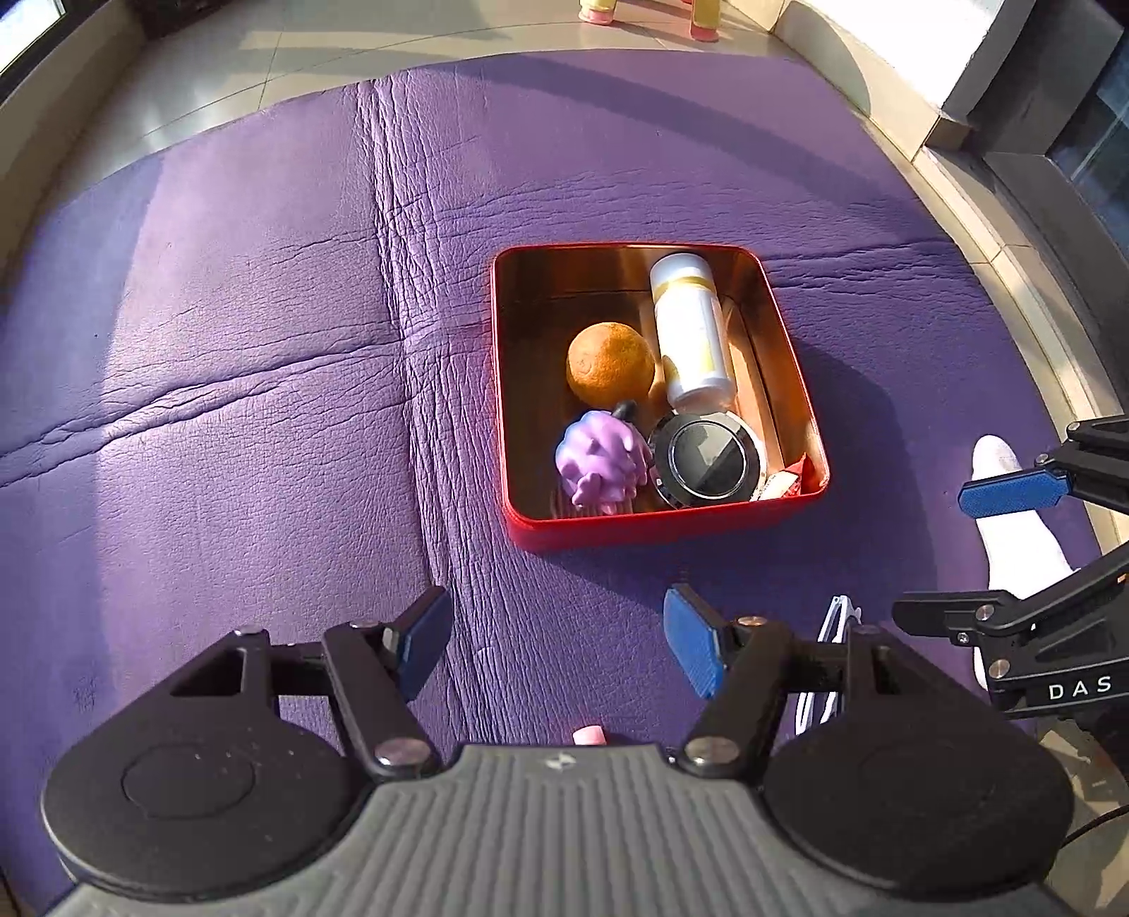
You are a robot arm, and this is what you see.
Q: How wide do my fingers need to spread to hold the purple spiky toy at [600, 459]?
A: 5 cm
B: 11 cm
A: A: 5 cm
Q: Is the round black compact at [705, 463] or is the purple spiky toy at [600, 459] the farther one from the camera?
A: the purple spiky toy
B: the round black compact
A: B: the round black compact
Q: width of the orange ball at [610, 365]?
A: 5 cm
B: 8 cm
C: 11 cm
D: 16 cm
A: A: 5 cm
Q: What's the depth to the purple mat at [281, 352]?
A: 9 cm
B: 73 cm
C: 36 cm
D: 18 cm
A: C: 36 cm
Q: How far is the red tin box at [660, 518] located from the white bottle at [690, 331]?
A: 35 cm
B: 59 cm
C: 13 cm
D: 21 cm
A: C: 13 cm
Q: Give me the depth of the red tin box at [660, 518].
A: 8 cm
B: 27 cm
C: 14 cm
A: B: 27 cm
